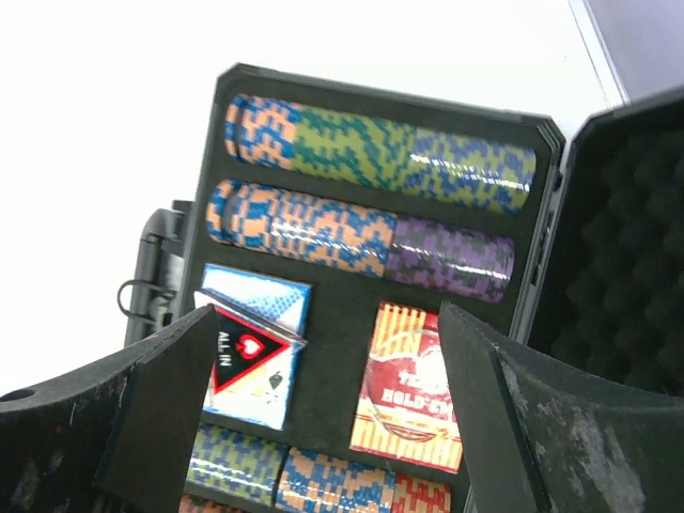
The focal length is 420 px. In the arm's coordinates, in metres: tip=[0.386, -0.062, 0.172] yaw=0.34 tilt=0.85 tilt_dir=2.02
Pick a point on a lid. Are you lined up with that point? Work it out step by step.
Lid: at (631, 246)
Going straight down, the gripper lands at: (355, 286)
Gap right in the image ~ 0.138 m
Gap up in the image ~ 0.022 m
Image right, in the arm's axes = (cos(yaw), sin(yaw)) = (cos(0.34), sin(0.34)) = (0.943, 0.333)
Image up, in the arm's axes = (-sin(yaw), cos(yaw)) = (-0.333, 0.943)
Move = gap right * image right + gap up * image up = 0.138 * (0.943, 0.333) + 0.022 * (-0.333, 0.943) = (0.123, 0.067) m
Target = tip + move = (0.386, -0.062) + (0.123, 0.067) = (0.509, 0.005) m
Distance to move = sqrt(0.123**2 + 0.067**2) = 0.140 m
Lined up (within 0.02 m)? 0.140 >= 0.02, so no
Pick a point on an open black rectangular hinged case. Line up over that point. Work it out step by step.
Open black rectangular hinged case: at (331, 315)
Going straight down, the gripper lands at: (355, 286)
Gap right in the image ~ -0.015 m
Gap up in the image ~ -0.018 m
Image right, in the arm's axes = (cos(yaw), sin(yaw)) = (cos(0.34), sin(0.34)) = (0.943, 0.333)
Image up, in the arm's axes = (-sin(yaw), cos(yaw)) = (-0.333, 0.943)
Move = gap right * image right + gap up * image up = -0.015 * (0.943, 0.333) + (-0.018) * (-0.333, 0.943) = (-0.008, -0.022) m
Target = tip + move = (0.386, -0.062) + (-0.008, -0.022) = (0.378, -0.084) m
Distance to move = sqrt((-0.008)**2 + (-0.022)**2) = 0.023 m
Lined up before the move (within 0.02 m)? 0.023 >= 0.02, so no
